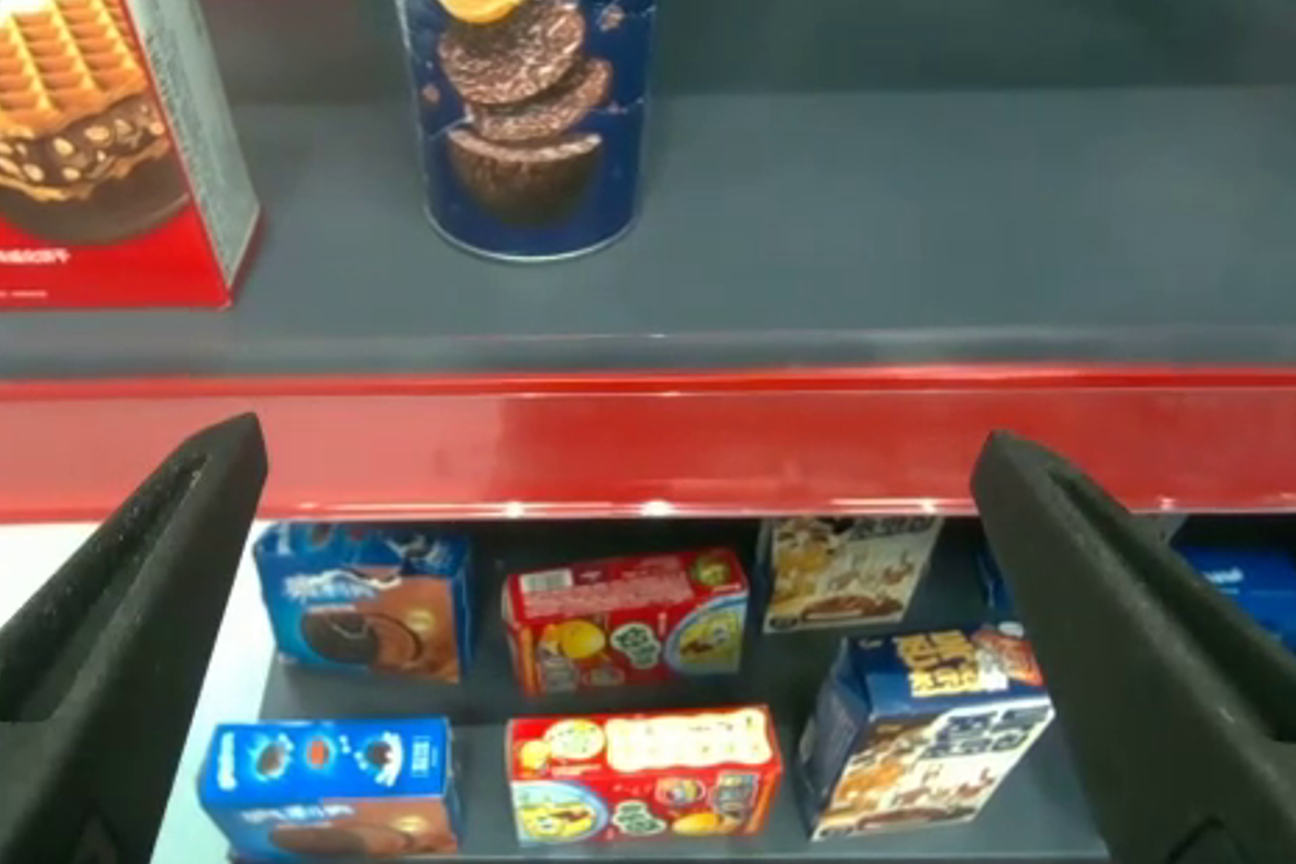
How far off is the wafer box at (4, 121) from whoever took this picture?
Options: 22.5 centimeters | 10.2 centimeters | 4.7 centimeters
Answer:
22.5 centimeters
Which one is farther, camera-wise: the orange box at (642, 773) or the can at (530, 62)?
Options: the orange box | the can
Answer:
the orange box
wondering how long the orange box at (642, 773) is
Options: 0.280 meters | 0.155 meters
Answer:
0.155 meters
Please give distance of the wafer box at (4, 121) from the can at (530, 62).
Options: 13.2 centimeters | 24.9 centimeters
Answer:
13.2 centimeters
